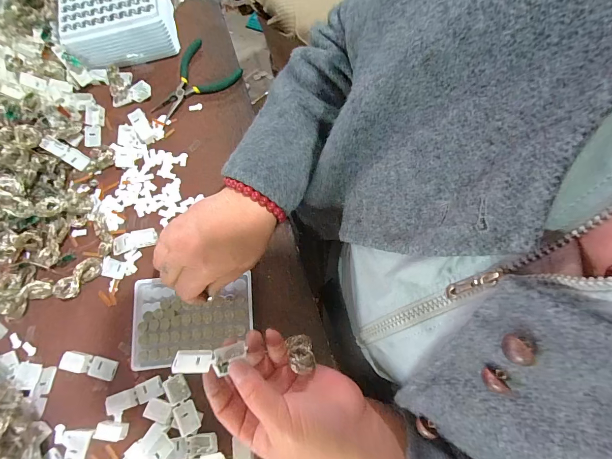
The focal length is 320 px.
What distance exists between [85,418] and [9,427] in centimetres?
6.1

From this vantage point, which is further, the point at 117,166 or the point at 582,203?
the point at 117,166

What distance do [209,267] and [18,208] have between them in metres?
0.277

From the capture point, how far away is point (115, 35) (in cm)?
40.6

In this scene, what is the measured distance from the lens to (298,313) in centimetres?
35.3

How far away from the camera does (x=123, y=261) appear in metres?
0.372

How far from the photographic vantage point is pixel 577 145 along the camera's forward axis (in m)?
0.125

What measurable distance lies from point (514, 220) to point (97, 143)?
47.7 centimetres

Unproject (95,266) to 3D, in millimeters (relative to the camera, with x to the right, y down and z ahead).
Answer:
(-244, 43, 370)

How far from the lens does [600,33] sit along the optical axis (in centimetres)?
12.3

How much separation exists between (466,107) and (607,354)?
0.127 m

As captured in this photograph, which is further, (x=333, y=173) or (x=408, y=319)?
(x=333, y=173)

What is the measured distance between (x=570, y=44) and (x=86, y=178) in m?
0.471

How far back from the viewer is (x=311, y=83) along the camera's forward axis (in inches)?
11.78

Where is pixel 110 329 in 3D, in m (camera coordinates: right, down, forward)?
(-0.216, 0.111, 0.353)

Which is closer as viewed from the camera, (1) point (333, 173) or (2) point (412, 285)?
(2) point (412, 285)

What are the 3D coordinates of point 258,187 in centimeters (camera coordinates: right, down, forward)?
(-4.0, -3.6, 26.9)

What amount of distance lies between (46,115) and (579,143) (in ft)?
1.796

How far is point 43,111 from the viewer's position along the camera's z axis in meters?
0.416

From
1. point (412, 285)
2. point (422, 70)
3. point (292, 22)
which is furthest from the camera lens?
point (292, 22)

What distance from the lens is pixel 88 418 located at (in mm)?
328

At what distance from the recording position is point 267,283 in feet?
1.176

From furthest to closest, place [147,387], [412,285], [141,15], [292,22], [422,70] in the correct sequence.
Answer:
[292,22], [141,15], [147,387], [412,285], [422,70]
